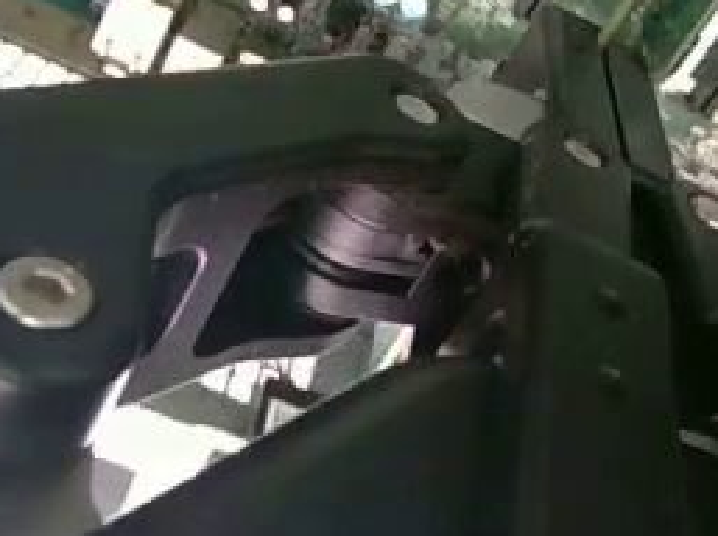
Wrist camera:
**Question:** Find the depth of pixel 180,4. (Unit: m) Number only.
**Answer:** 0.320

**Question:** Along the viewing direction, how far away is pixel 336,434 (m)? Number only.
**Answer:** 0.081

**Question:** Given pixel 300,470 and pixel 375,230, return the one closer to the camera.
**Answer:** pixel 300,470

**Question:** Looking at this photo, what's the depth of pixel 537,32 (m)? Number only.
**Answer:** 0.158

**Question:** From the camera, how far is pixel 174,492 (m)? Number only.
**Answer:** 0.073

**Question:** What's the depth to pixel 255,526 (m)? Number only.
**Answer:** 0.072

**Question:** Pixel 537,32 and pixel 174,492: distance (m)? Number only.
**Answer:** 0.104

